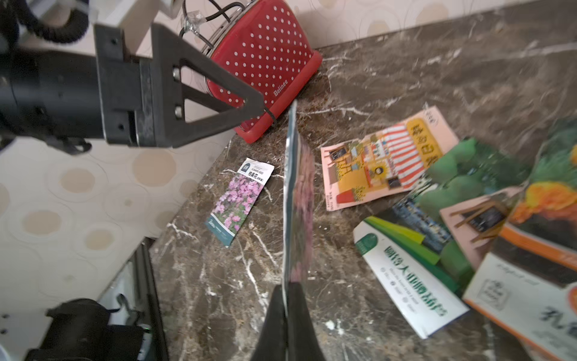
What depth does the camera see the point at (50,168) at?

44.8 cm

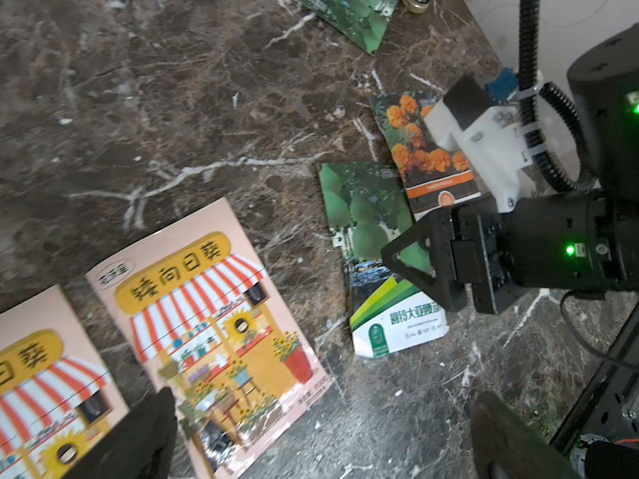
What depth does the camera see the point at (588,29) at?

45.7 cm

